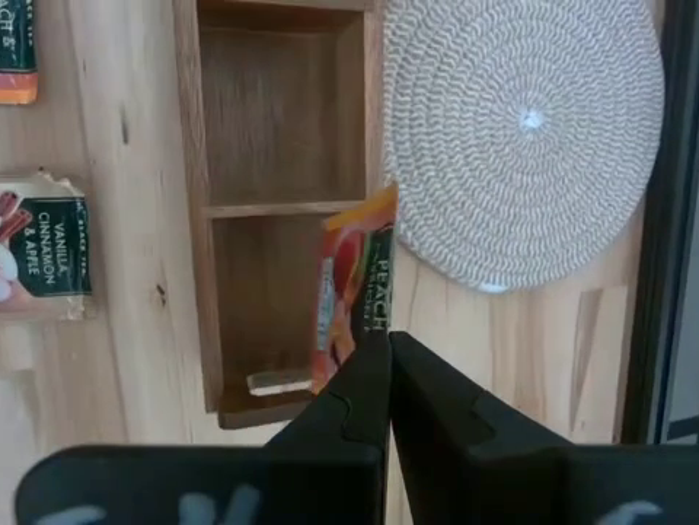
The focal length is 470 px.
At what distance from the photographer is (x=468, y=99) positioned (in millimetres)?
251

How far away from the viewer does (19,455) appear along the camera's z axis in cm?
21.9

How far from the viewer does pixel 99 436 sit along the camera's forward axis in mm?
229

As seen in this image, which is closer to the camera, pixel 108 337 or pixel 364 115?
pixel 364 115

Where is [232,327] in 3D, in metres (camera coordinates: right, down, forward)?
(-0.058, 0.032, 0.231)

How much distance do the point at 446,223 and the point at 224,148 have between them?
123 mm

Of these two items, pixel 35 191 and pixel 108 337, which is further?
pixel 108 337

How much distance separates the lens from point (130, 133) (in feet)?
0.686

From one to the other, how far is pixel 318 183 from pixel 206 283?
79 millimetres

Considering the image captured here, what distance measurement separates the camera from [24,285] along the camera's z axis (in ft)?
0.665

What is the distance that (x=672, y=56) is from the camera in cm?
28.9

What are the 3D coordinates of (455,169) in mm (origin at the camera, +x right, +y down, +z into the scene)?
(57, -50, 256)

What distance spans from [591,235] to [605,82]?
0.090 meters

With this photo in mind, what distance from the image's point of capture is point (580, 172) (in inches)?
11.15

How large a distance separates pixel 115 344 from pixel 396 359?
18.2 centimetres

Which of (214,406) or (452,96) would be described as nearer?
(214,406)

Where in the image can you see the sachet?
[356, 285]

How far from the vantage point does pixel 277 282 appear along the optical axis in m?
0.235
